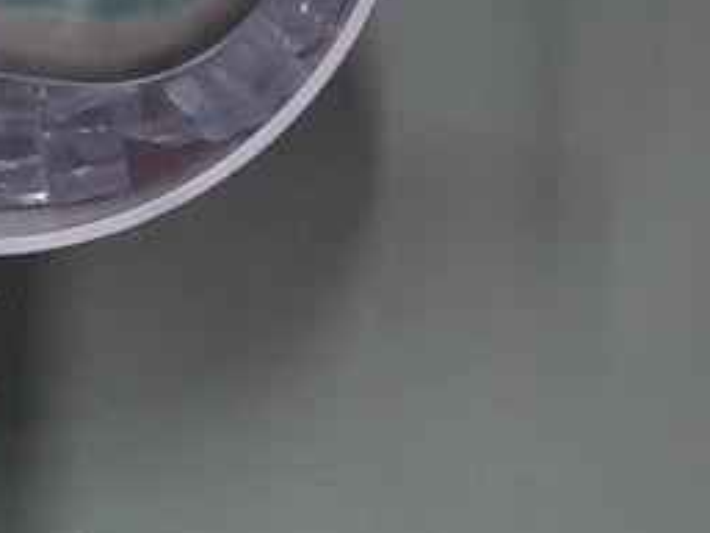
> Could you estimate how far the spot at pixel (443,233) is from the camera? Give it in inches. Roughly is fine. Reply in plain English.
The distance from the camera to the spot at pixel (443,233) is 15 in.
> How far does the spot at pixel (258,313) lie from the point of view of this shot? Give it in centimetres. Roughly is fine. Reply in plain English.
Looking through the camera, the spot at pixel (258,313) is about 38 cm away.
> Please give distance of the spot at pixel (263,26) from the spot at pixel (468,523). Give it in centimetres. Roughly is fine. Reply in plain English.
The spot at pixel (468,523) lies at a distance from the spot at pixel (263,26) of about 16 cm.
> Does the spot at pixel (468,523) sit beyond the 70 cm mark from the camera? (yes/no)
no
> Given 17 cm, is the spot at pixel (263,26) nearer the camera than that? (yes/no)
no
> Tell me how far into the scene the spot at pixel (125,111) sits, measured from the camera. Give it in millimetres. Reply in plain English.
From where the picture was taken, the spot at pixel (125,111) is about 324 mm away.
